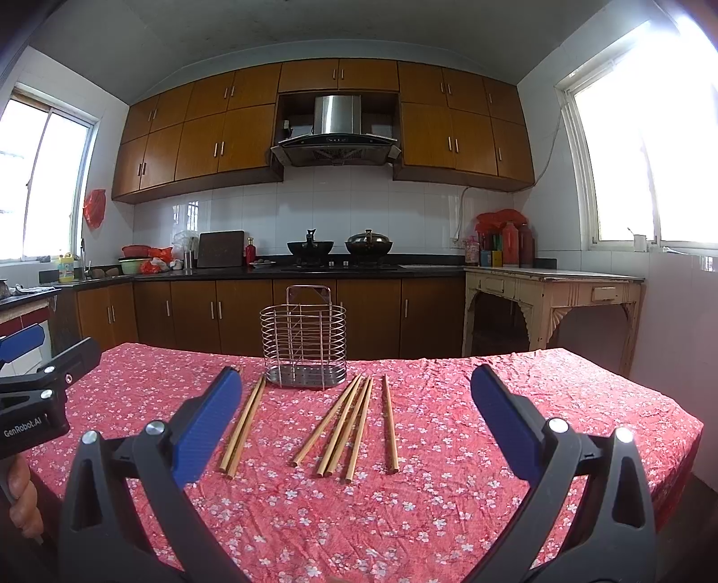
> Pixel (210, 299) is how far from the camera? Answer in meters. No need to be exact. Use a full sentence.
The distance from the camera to pixel (210, 299) is 1.5 m.
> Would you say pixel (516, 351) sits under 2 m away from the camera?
yes
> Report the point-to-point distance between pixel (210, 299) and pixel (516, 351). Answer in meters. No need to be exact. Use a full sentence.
The segment joining pixel (210, 299) and pixel (516, 351) has a length of 1.8 m.
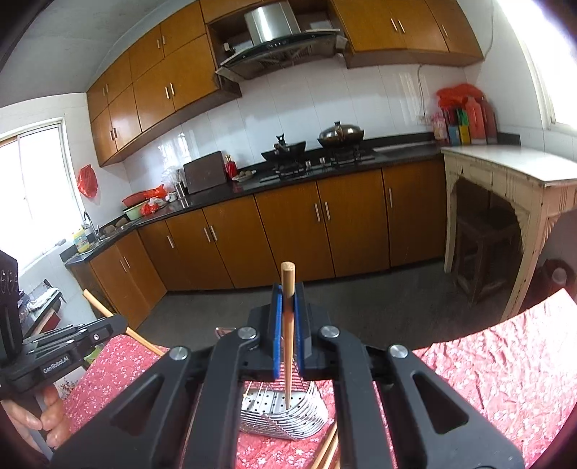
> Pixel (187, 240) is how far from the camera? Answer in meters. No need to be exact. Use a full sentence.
The distance from the camera to pixel (187, 240) is 1.5 m.
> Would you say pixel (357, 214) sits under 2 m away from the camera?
yes
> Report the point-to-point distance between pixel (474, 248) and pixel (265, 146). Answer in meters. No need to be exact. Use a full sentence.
The segment joining pixel (474, 248) and pixel (265, 146) has a length of 1.6 m.
